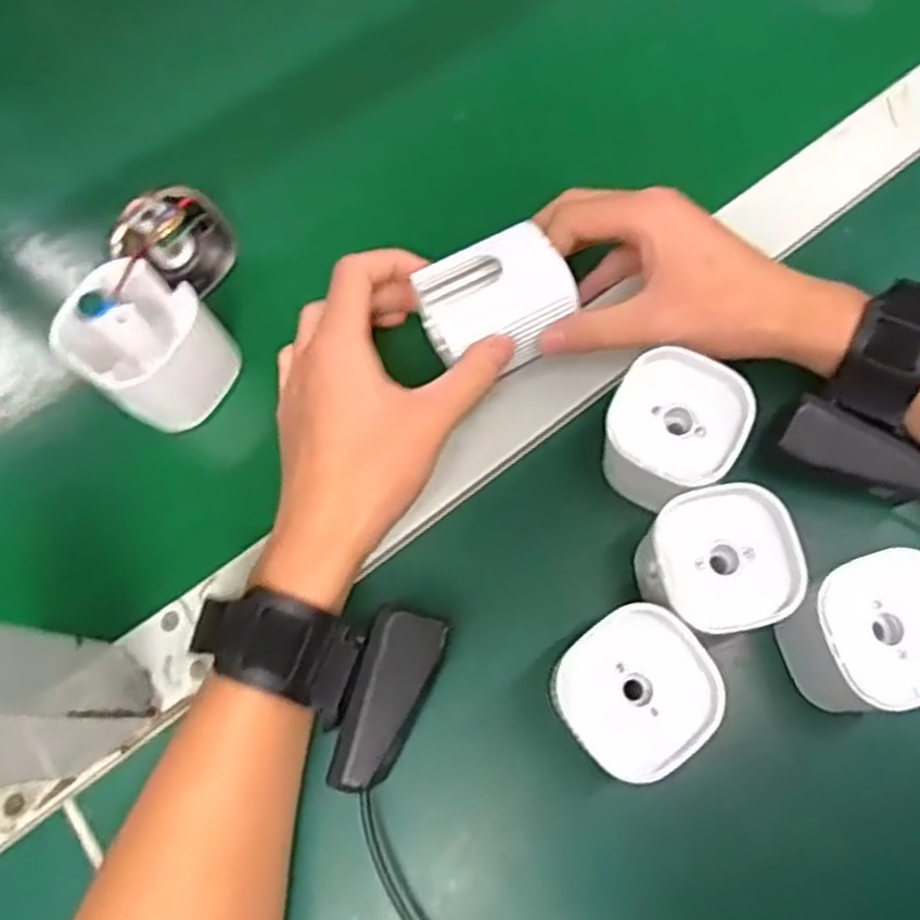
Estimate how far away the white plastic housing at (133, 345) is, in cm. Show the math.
Opposite edges: (74, 289), (224, 399)
Actual size ≈ 8.5 cm
Size in pixels = √((224 - 74)² + (399 - 289)²) = 186 px
Focal length ≈ 850 px
Distance from the camera = focal length × actual size / size in pixels = 850 × 8.5 / 186 = 38.8 cm
